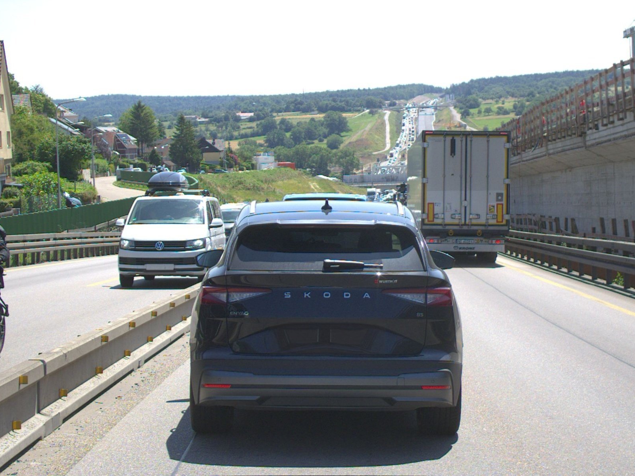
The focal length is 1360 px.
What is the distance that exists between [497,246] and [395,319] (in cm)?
3189

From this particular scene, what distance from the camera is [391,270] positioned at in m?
8.27

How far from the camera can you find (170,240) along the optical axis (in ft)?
94.1

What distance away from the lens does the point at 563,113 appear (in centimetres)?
5544

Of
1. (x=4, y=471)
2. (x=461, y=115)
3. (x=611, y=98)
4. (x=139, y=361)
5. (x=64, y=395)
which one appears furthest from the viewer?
(x=611, y=98)

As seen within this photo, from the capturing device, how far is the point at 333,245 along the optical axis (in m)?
8.37

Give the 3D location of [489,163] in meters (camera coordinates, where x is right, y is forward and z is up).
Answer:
(5.01, 39.64, 2.16)

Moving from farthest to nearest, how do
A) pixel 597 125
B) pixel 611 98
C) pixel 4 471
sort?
1. pixel 597 125
2. pixel 611 98
3. pixel 4 471

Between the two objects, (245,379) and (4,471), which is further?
(245,379)

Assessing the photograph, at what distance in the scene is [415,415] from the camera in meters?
8.18

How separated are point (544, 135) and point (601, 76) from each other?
1744 centimetres

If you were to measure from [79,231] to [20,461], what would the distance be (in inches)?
1755

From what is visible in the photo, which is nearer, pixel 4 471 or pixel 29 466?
pixel 4 471

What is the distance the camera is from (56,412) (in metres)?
9.51

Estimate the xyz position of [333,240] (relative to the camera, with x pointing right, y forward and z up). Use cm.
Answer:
(10, 840, -2)

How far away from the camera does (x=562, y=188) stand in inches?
2574

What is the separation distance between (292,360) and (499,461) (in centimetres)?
150

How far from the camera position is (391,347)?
27.1ft

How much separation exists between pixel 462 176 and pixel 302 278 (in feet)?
104

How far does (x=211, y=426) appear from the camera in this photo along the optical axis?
8757 mm

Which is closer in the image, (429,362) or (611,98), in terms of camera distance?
(429,362)

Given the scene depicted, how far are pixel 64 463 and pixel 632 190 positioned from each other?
1614 inches

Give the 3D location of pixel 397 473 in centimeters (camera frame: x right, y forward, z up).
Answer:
(47, 805, -138)
